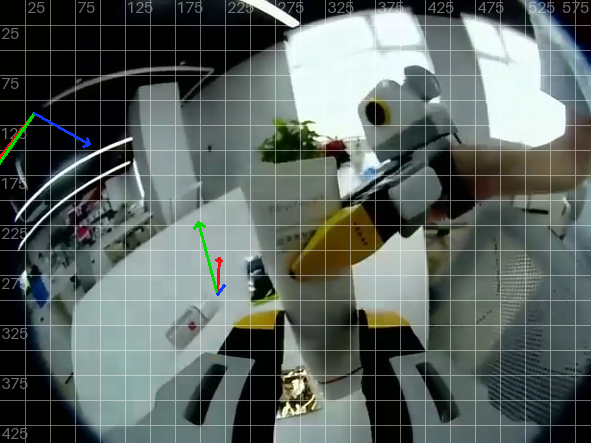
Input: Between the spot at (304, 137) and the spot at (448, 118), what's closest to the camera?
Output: the spot at (448, 118)
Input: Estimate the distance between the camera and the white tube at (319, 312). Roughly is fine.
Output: 105 mm
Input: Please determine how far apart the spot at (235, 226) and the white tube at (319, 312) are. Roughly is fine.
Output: 611 mm
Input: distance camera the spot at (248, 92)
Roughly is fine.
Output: 2112 mm
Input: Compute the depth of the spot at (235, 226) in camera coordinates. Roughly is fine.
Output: 647 mm
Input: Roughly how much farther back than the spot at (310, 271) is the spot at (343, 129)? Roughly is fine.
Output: 1985 mm
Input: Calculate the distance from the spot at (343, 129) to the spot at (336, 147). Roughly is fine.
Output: 923 mm
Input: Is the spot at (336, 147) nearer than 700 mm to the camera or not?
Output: no
